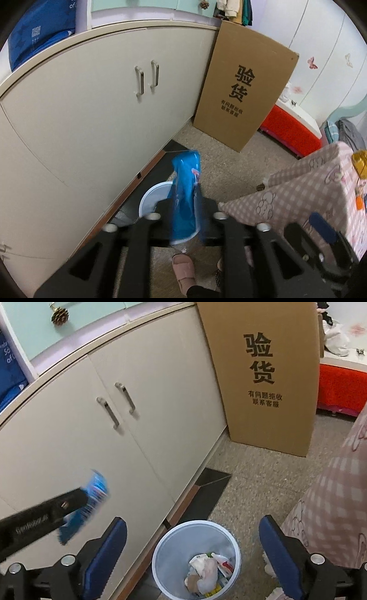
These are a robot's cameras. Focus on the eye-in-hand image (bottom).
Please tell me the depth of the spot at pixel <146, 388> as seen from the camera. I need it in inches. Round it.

24 in or so.

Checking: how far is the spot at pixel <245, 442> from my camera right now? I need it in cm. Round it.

Around 108 cm.

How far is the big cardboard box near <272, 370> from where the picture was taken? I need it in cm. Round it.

I'd estimate 71 cm.

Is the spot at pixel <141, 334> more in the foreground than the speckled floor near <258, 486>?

yes

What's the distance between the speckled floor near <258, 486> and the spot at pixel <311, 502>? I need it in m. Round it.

About 0.70 m apart.

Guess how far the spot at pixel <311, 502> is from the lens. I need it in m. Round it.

Roughly 0.22 m.

